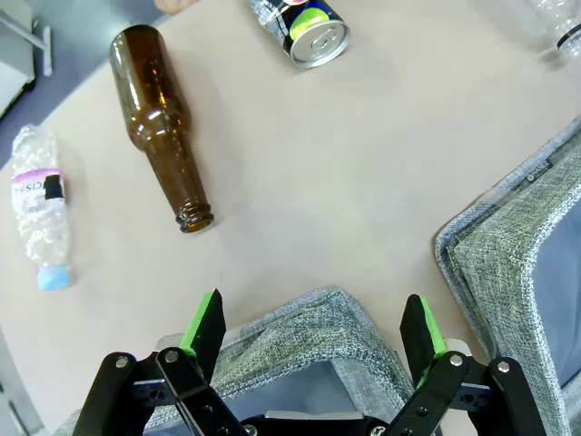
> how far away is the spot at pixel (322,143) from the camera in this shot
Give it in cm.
I'd say 24.9 cm.
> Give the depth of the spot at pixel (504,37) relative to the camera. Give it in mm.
It's roughly 229 mm from the lens.
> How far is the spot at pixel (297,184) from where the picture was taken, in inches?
9.8 in or so.
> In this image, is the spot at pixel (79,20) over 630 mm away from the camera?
Yes.
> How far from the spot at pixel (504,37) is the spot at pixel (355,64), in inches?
Just about 6.2 in.
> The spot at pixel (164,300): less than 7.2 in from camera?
No.
